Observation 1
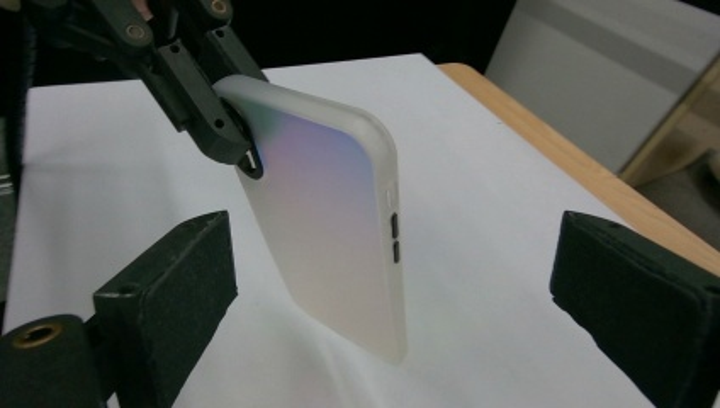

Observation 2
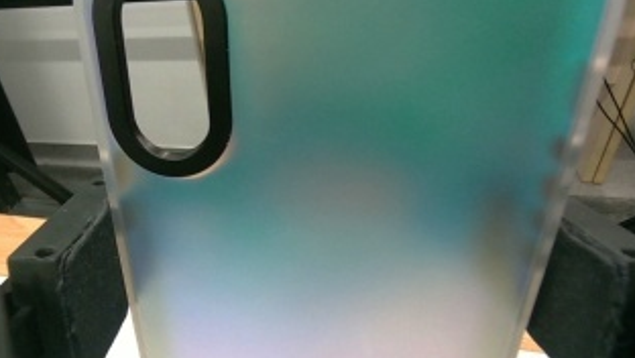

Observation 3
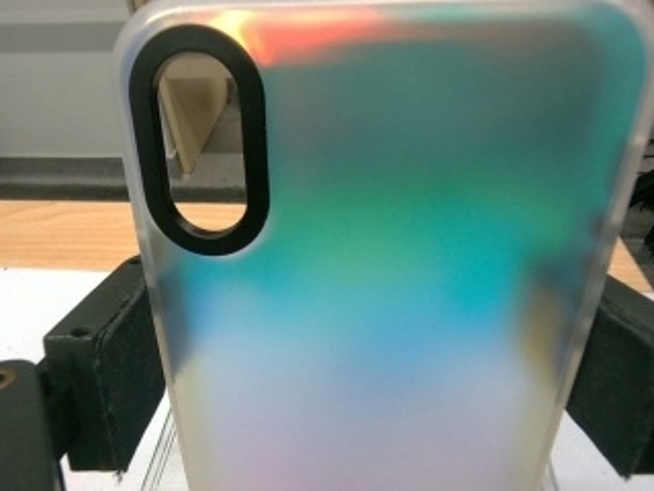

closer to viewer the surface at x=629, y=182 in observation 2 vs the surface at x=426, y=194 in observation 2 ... the surface at x=426, y=194 in observation 2
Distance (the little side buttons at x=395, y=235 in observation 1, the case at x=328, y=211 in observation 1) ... 2.5cm
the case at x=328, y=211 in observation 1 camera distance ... 13.0cm
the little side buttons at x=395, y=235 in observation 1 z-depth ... 12.1cm
